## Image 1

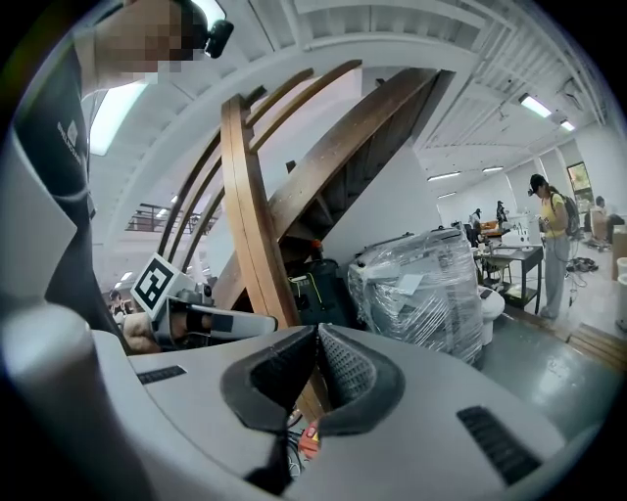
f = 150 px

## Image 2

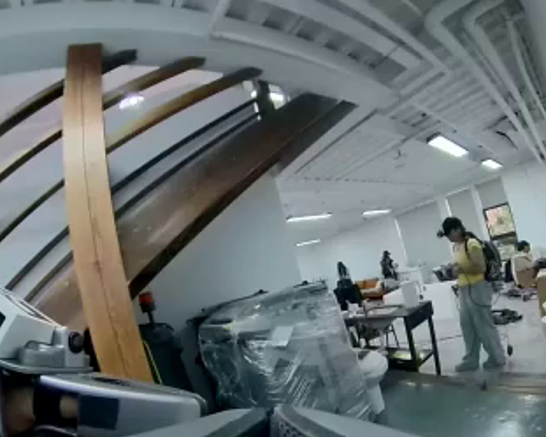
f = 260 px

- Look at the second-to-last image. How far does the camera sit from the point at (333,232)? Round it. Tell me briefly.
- The camera is 1.97 m from the point at (333,232).
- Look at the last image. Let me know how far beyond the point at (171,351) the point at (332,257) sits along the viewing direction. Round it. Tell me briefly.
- Around 3.32 m, I think.
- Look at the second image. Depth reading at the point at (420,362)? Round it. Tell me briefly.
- It's 2.12 m away.
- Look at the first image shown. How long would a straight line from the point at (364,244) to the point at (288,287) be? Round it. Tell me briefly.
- About 1.45 m apart.
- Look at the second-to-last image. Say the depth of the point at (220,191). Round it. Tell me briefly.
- Approximately 0.73 m.
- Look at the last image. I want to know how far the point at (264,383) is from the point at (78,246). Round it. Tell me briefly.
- It's about 0.95 m.
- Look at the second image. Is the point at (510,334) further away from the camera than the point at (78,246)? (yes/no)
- yes
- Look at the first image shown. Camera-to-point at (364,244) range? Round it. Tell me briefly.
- I'd estimate 1.93 m.
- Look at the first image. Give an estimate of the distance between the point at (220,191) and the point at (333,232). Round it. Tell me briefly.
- It's about 1.47 m.
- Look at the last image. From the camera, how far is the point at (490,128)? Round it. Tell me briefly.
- It's about 3.28 m away.
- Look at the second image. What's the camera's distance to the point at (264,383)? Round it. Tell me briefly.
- 1.05 m or so.
